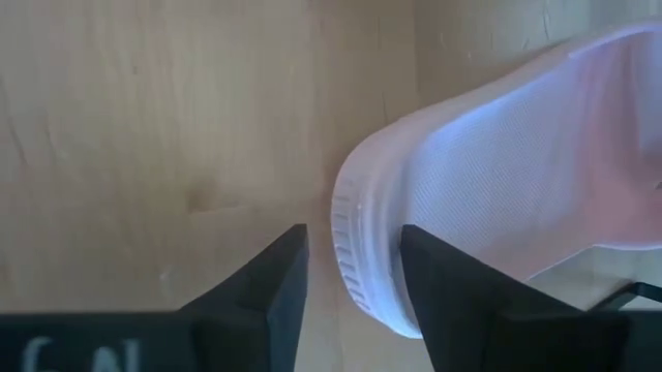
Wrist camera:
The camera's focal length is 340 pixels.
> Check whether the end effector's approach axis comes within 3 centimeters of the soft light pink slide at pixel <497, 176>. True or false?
false
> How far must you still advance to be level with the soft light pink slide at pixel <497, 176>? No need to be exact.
5 centimeters
